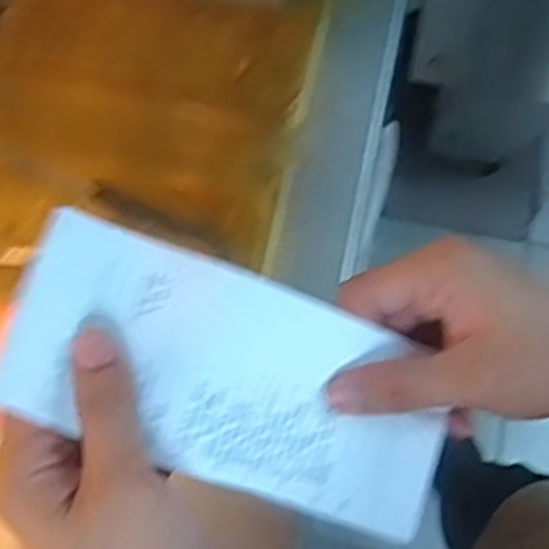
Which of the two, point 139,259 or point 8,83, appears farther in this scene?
point 8,83

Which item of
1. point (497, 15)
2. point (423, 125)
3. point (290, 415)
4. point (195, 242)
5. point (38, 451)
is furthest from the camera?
point (423, 125)

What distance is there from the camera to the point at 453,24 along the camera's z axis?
1108 millimetres

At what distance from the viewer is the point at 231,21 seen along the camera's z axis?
28.25 inches

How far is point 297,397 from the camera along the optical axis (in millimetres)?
329

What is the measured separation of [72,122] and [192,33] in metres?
0.13

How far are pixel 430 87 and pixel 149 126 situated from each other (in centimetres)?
65.9

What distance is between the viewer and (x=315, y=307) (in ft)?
1.09

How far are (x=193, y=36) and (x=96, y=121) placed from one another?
110 mm

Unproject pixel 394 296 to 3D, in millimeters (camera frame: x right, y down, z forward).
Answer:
(49, 9, 338)

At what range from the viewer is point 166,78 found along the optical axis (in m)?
0.70

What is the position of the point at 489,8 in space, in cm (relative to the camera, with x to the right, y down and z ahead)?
(28.1, -34.7, 108.7)

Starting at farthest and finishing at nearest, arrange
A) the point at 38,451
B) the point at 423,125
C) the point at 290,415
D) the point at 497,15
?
1. the point at 423,125
2. the point at 497,15
3. the point at 290,415
4. the point at 38,451

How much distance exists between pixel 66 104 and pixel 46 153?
43 mm

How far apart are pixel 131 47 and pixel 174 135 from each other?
8.5cm

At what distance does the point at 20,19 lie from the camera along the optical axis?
0.73 metres

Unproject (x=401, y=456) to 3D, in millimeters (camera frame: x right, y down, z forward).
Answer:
(51, 74, 336)

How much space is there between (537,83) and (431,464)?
3.261 feet

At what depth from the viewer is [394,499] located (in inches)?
13.10

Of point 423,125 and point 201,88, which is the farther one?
point 423,125

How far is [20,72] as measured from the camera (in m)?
0.69

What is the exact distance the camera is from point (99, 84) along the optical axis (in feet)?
2.28
